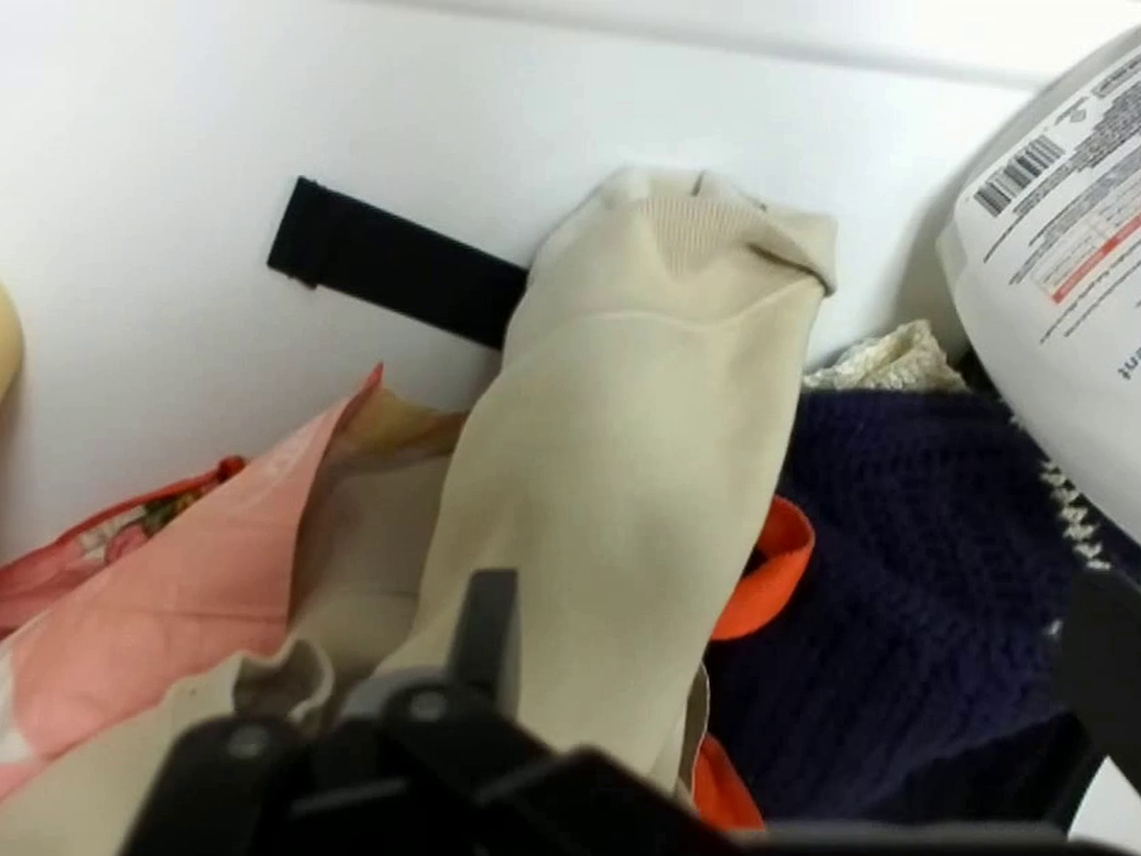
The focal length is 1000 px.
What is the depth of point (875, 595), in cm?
38.0
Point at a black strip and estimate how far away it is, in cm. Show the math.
Position in the image: (350, 248)
Edge pixels: (382, 307), (416, 225)
Span in pixels = √((416 - 382)² + (307 - 225)²) = 89 px
Physical span ≈ 3.5 cm
Distance from the camera = focal length · physical span / span in pixels = 1000 · 3.5 / 89 = 39.3 cm
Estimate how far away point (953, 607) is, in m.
0.376
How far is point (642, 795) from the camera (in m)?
0.093
